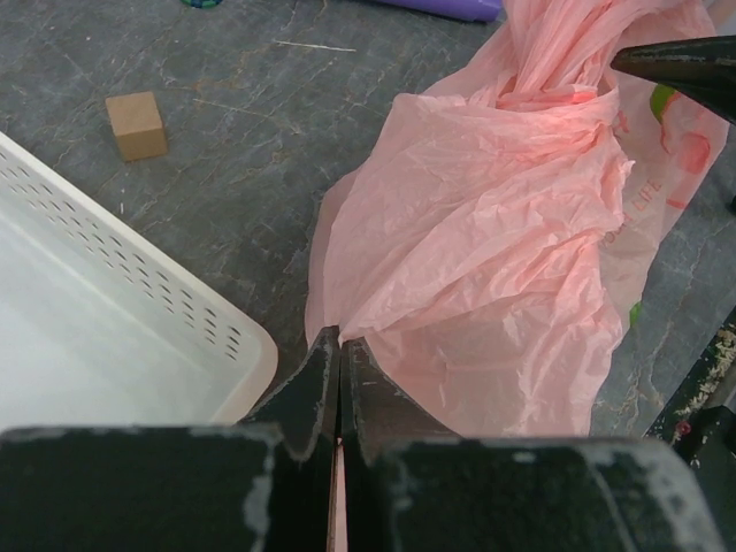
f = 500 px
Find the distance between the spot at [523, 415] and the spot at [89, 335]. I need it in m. 0.245 m.
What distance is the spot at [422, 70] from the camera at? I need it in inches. 16.9 in.
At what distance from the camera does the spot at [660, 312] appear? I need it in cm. 39.5 cm.
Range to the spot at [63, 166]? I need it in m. 0.320 m.
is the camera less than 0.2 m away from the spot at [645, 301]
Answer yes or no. No.
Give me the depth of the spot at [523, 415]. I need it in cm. 16.4 cm.
